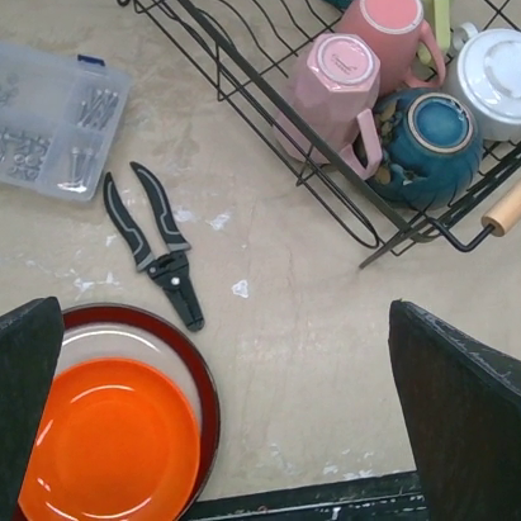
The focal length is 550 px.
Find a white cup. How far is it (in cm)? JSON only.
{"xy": [502, 80], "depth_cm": 52.4}
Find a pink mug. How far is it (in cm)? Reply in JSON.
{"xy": [383, 19], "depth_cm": 47.5}
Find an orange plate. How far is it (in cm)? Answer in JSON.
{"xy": [114, 456], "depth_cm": 45.6}
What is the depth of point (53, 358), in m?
0.14
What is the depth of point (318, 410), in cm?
49.7
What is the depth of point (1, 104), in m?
0.53
